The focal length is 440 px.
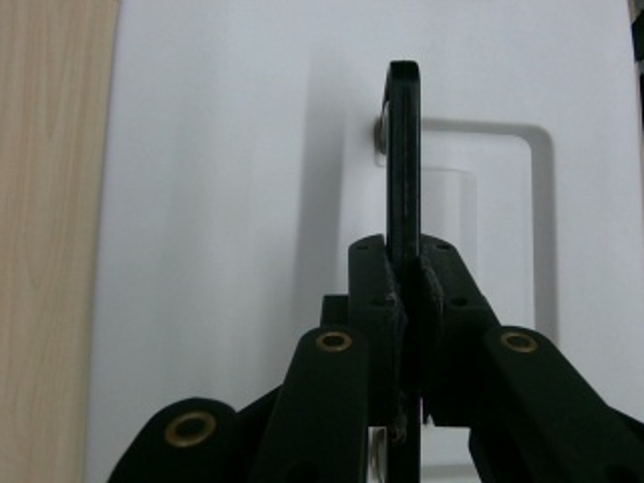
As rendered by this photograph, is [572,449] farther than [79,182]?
No

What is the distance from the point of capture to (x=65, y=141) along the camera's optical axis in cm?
30.8

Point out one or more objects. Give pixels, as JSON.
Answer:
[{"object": "upright handle", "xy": [401, 151]}, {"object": "white lid", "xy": [226, 202]}]

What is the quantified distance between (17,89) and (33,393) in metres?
0.201

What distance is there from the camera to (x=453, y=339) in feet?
0.254

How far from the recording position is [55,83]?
31.3 cm

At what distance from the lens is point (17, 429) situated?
28.5 cm

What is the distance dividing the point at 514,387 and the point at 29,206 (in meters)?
0.329

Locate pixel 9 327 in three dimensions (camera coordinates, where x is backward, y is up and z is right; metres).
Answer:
(-0.293, -0.054, -0.197)

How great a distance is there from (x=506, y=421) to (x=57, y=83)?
35.2 centimetres

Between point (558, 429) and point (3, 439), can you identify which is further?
point (3, 439)

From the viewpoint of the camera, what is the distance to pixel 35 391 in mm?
288

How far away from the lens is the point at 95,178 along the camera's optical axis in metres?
0.305

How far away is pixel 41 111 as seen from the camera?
1.020ft

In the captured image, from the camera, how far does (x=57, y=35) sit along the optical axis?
1.043ft

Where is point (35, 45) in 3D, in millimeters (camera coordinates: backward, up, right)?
(-317, 135, -196)
